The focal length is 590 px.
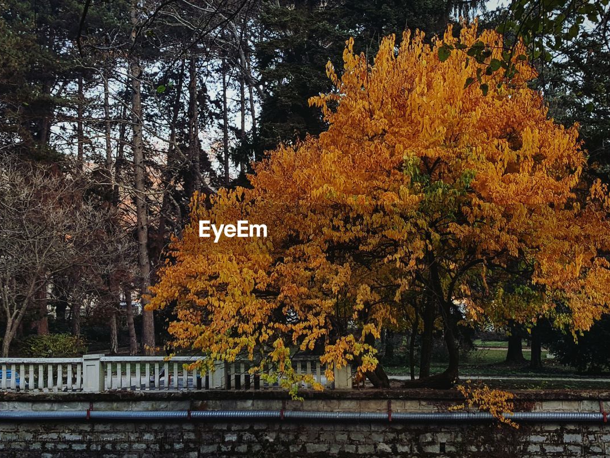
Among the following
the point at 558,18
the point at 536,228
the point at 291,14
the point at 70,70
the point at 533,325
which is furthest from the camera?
the point at 70,70

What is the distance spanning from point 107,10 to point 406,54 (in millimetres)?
23871

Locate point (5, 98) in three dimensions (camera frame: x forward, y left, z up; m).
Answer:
(23.95, 12.23, 5.34)

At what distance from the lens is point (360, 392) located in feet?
36.0

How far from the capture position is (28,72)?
2793cm

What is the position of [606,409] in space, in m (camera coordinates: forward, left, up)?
(10.74, -5.40, -3.23)

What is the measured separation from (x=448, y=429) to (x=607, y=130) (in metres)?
9.96

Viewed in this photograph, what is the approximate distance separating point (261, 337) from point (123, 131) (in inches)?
902

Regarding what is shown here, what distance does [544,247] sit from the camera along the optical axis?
1037 cm

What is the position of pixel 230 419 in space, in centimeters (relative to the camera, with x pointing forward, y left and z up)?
(1095, 138, -353)

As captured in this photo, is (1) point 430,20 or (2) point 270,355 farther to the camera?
(1) point 430,20

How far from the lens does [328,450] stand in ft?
35.7

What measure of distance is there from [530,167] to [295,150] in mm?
7072

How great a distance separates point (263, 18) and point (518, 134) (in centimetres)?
1401

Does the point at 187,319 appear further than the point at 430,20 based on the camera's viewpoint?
No

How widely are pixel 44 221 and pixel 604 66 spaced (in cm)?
1585

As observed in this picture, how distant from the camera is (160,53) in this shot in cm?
2732

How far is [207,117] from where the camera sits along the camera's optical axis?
102 feet

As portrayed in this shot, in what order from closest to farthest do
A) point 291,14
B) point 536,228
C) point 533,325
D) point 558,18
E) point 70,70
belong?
point 558,18, point 536,228, point 533,325, point 291,14, point 70,70

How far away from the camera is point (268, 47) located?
22.0 metres

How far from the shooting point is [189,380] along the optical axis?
11.6 m

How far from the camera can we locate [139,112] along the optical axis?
2152 cm

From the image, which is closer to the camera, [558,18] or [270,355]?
[558,18]
